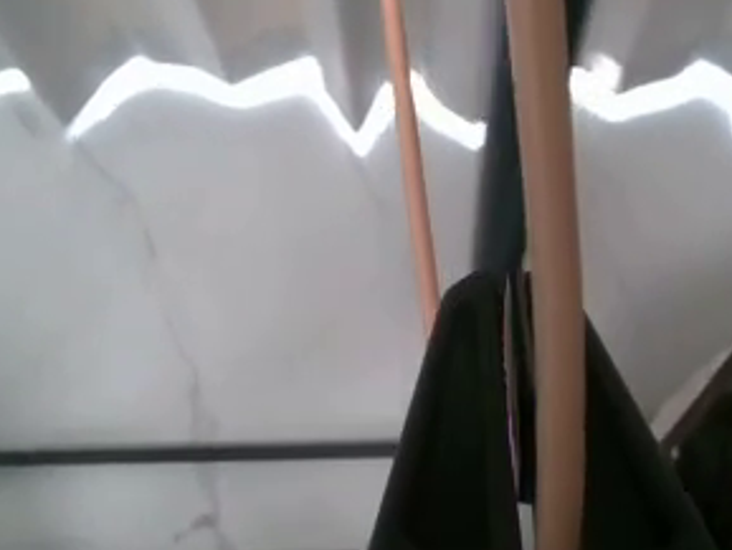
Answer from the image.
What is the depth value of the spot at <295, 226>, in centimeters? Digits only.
117.9

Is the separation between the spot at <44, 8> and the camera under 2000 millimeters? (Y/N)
Y

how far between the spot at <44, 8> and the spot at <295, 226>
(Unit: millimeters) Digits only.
422

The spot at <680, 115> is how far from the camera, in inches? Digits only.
47.2

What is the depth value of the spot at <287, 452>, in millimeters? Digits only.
1059

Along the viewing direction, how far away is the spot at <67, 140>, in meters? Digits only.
1.251

